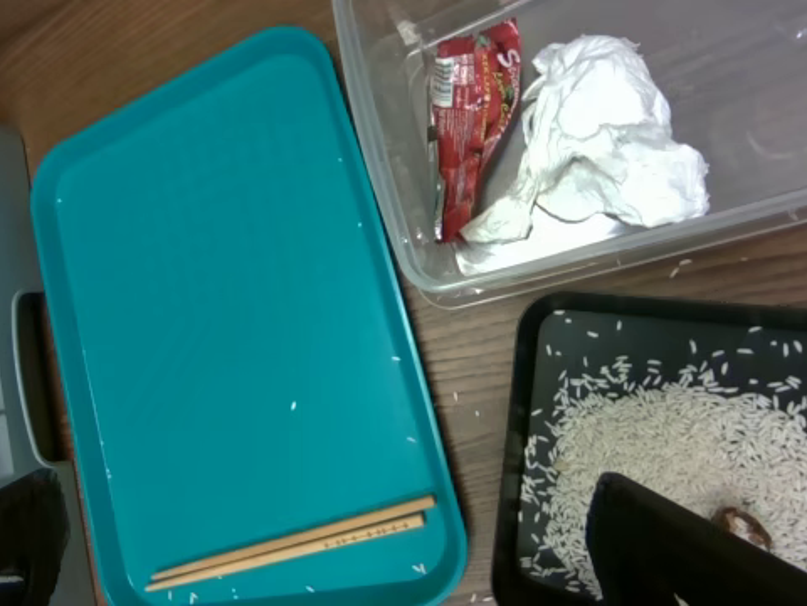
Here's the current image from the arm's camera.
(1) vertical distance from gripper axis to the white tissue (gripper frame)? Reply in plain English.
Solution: Nudge it 16 mm up.
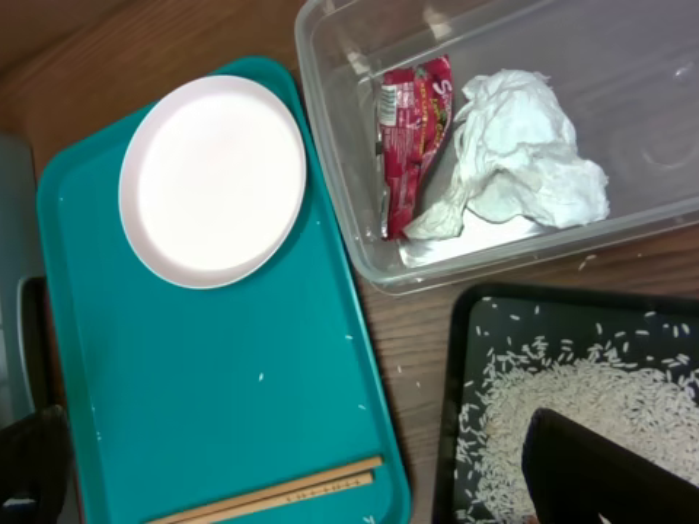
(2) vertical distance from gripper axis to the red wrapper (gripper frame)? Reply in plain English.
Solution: Nudge it 33 mm up.
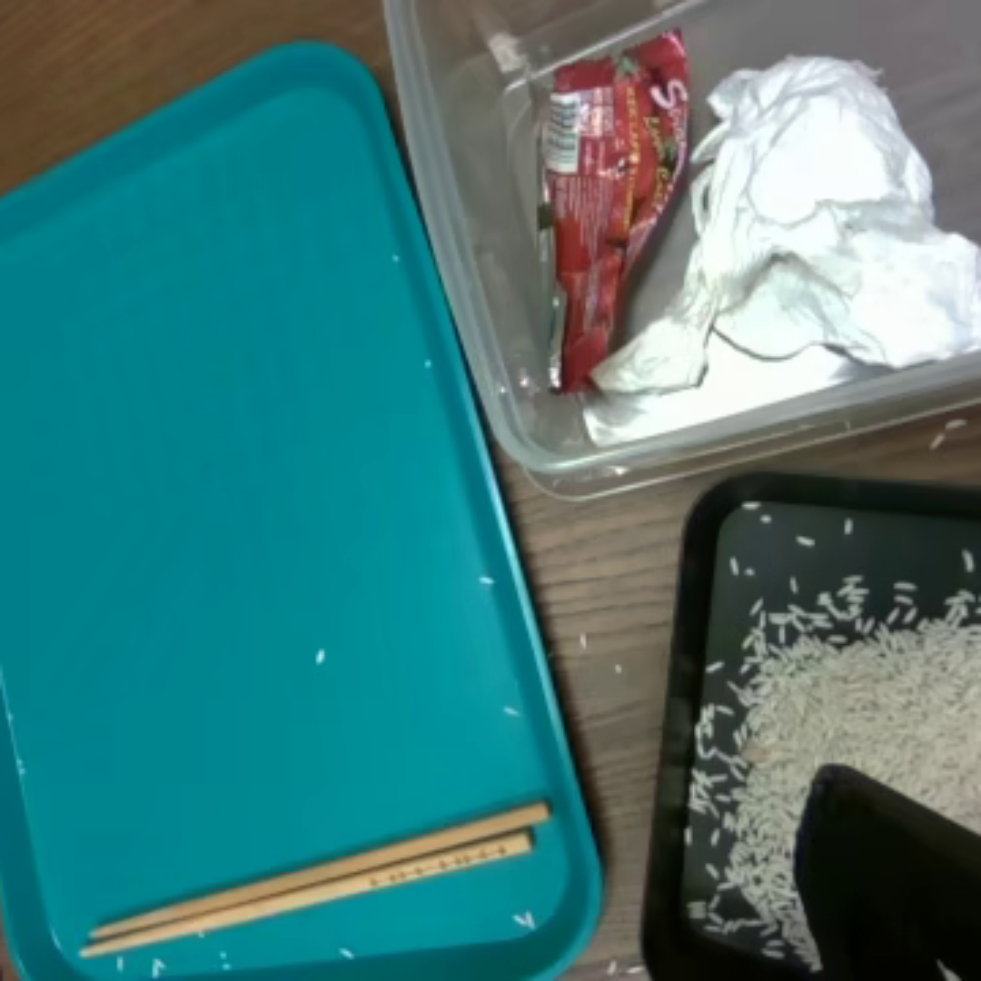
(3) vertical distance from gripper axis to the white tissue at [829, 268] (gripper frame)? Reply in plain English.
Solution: Nudge it 16 mm up.
